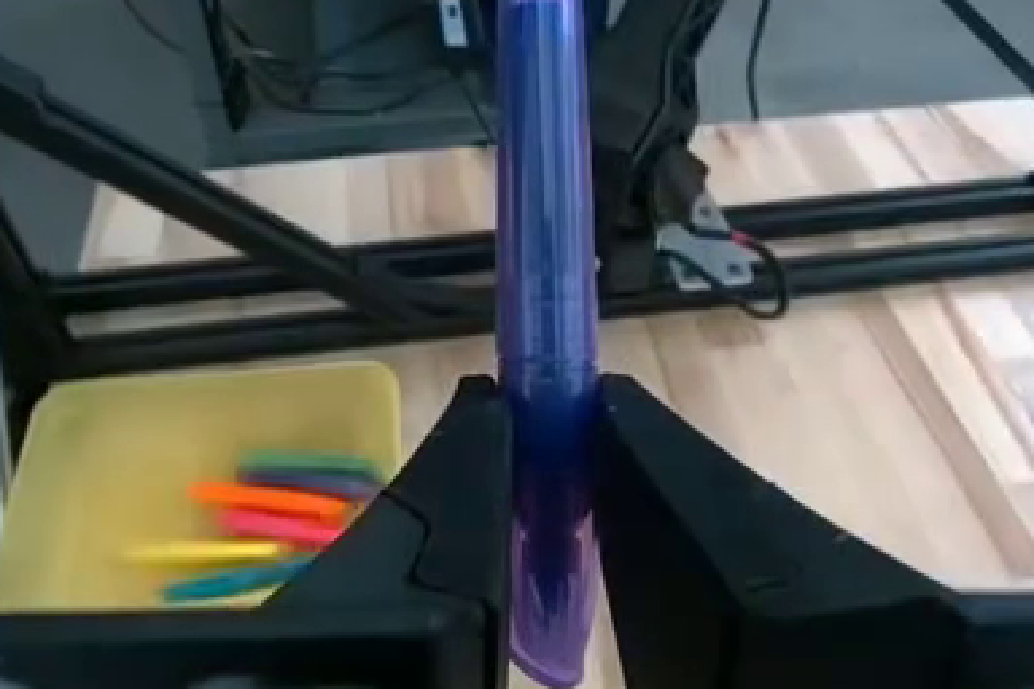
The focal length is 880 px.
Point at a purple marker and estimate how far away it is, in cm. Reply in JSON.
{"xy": [550, 378], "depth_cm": 9.6}
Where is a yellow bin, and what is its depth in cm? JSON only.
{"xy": [130, 434], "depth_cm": 48.7}
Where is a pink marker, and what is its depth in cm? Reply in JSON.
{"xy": [262, 520], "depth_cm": 46.5}
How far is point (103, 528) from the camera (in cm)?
46.5
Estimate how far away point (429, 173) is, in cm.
66.9
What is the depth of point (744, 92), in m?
2.144
